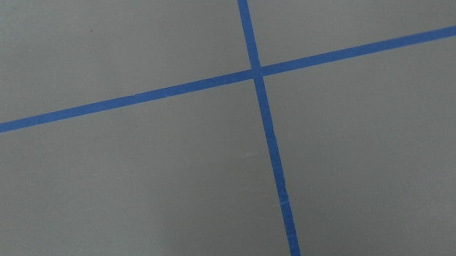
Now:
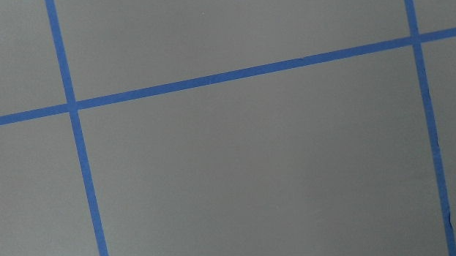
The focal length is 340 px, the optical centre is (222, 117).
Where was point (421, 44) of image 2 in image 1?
[264, 77]
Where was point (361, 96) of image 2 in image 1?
[197, 135]
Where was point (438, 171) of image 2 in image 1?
[287, 220]
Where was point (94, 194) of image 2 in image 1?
out of view
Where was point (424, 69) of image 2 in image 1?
[267, 105]
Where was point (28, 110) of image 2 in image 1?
out of view
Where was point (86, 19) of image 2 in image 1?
out of view
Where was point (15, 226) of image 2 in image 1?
out of view
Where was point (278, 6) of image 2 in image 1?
[108, 40]
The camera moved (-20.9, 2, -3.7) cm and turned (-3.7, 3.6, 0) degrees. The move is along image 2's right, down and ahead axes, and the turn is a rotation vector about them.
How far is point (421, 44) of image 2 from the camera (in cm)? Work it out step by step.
Match in image 1: (264, 77)
Lens distortion: small
Corrected for the turn = (264, 77) rotated by (3.7, -3.6, 0) degrees = (243, 55)
Disparity in x = 243 - 421 = -178 px
Pixels from centre = 243 - 222 = 21 px
Depth = (focal length * move right - pixels from centre * move ahead) / disparity = (340 * (-20.9) - 21 * (-3.7)) / (-178) = (-7106 - (-77.7)) / (-178) = -7028.3 / (-178) = 39.5 cm
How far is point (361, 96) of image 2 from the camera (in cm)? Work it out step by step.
Match in image 1: (197, 135)
Lens distortion: small
Corrected for the turn = (197, 135) rotated by (3.7, -3.6, 0) degrees = (175, 113)
Disparity in x = 175 - 361 = -186 px
Pixels from centre = 175 - 222 = -47 px
Depth = (focal length * move right - pixels from centre * move ahead) / disparity = (340 * (-20.9) - (-47) * (-3.7)) / (-186) = (-7106 - 173.9) / (-186) = -7279.9 / (-186) = 39.1 cm
